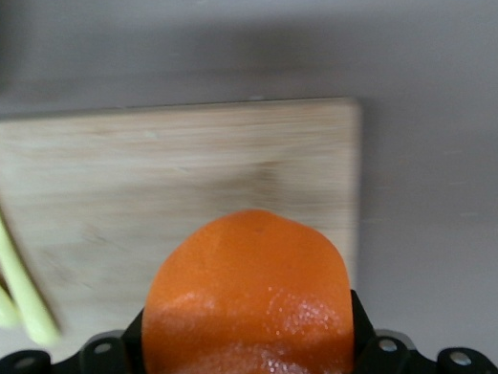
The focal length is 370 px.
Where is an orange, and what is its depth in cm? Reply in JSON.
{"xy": [248, 308], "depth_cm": 10.3}
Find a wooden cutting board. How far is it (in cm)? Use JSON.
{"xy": [100, 190], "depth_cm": 23.6}
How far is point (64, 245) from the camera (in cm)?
25.4
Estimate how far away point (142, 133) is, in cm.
22.0
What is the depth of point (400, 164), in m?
0.248
